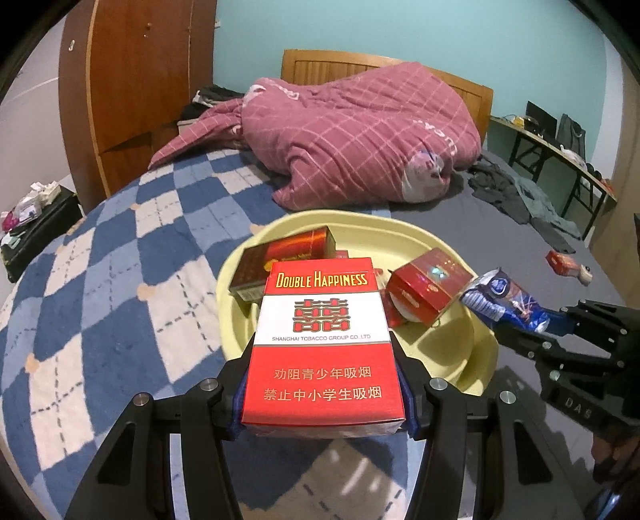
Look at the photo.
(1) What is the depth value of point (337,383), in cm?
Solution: 8.2
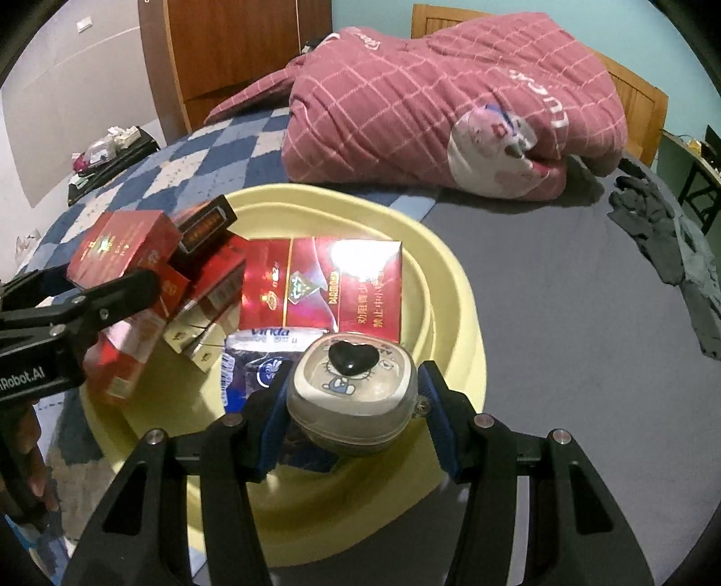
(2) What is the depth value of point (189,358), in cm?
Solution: 15.4
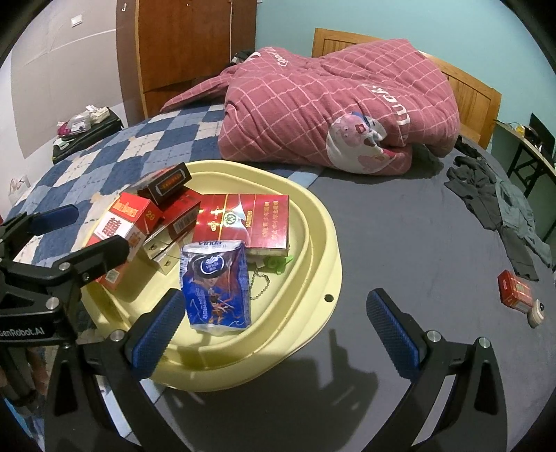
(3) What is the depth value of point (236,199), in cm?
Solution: 20.2
